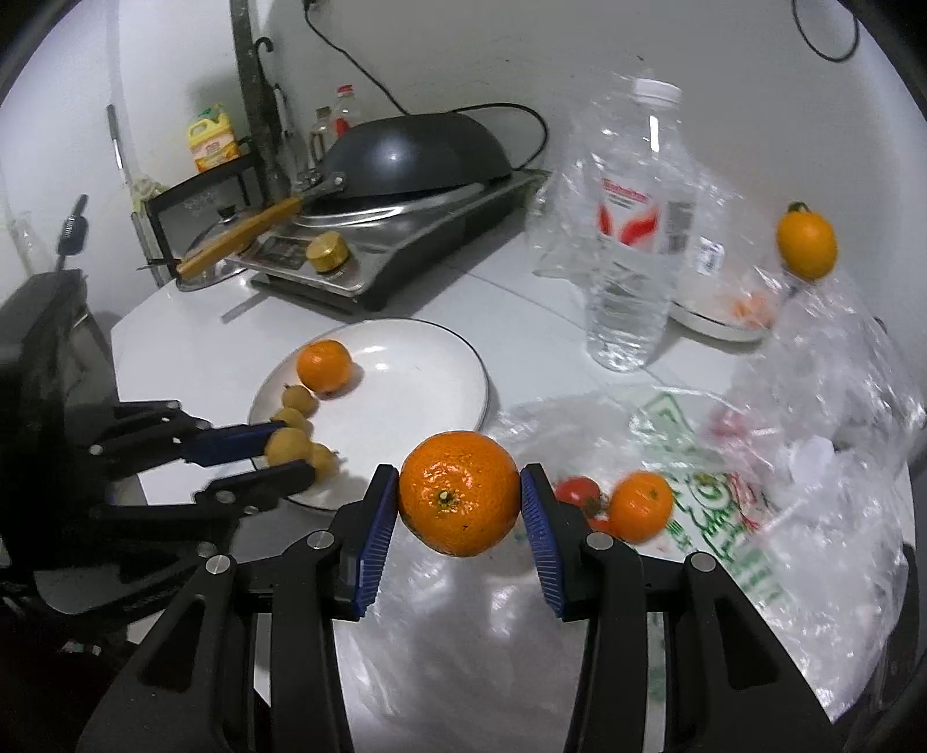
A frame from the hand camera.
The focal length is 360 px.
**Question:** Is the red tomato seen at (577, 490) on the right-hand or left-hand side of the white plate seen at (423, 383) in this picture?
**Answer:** right

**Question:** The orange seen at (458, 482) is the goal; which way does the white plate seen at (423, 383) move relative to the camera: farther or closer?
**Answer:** closer

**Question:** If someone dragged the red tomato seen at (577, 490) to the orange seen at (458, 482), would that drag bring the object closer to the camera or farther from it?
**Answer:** closer

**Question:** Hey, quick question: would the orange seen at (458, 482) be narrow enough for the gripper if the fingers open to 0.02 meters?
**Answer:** no

